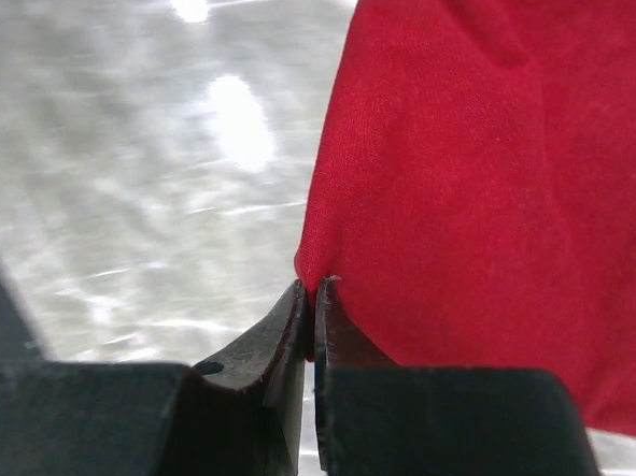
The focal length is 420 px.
front-most of the point at (282, 111), the point at (10, 292) = The point at (282, 111)
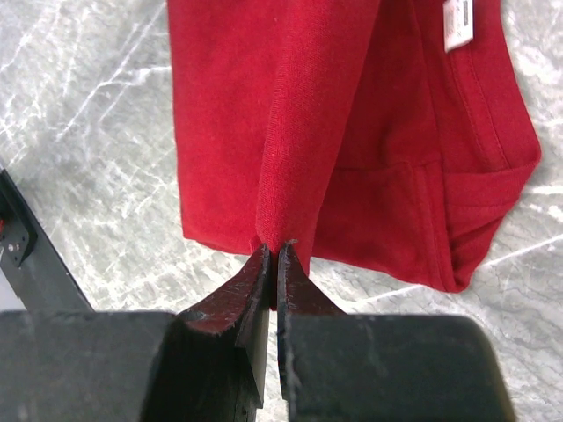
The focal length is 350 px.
front-most of the point at (458, 146), the point at (396, 399) = The point at (396, 399)
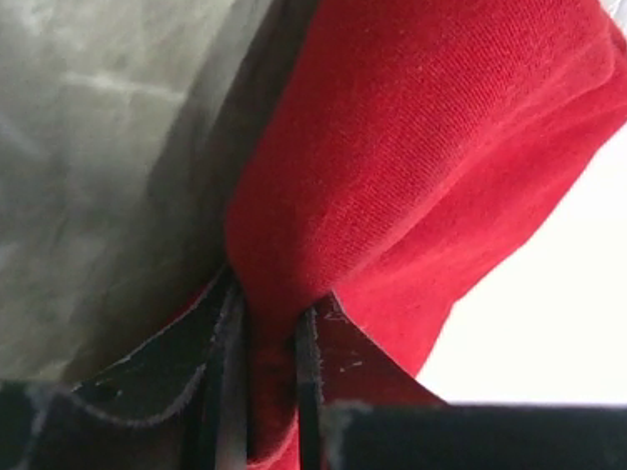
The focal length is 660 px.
front-most of the point at (129, 35), the point at (452, 262) = The point at (129, 35)
